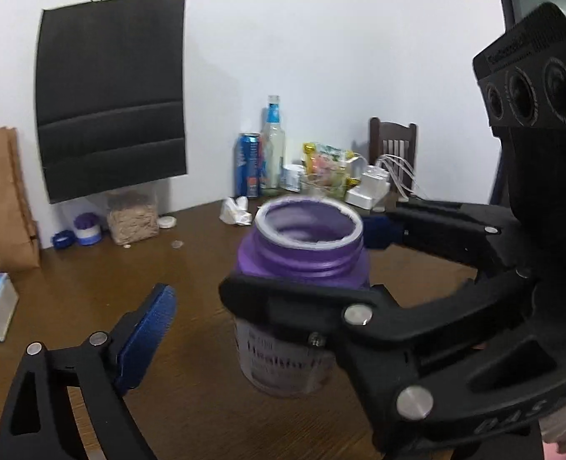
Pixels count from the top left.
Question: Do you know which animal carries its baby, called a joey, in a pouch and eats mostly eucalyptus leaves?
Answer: The koala

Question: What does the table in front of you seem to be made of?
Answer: The table seems to be made of dark brown wood.

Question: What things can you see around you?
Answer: A purple-topped container, a blue can, a clear bottle, a crumpled tissue, a clear tub, a chair and white cables.

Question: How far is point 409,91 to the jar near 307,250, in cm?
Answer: 130.2

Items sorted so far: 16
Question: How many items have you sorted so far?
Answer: 16 items

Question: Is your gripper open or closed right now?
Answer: It's open.

